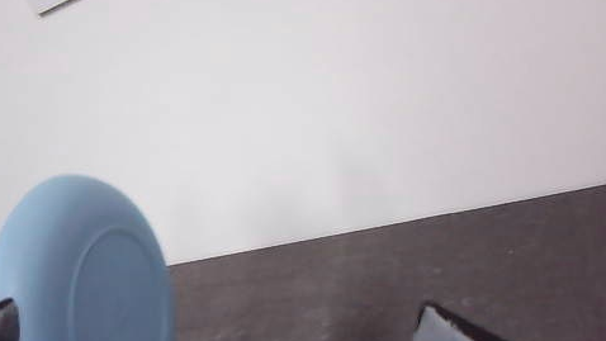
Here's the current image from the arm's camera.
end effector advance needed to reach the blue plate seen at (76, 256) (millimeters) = 193
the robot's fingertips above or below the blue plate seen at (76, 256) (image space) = below
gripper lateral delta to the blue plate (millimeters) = 86 left
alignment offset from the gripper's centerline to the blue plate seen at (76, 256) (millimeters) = 86 left; 81 down
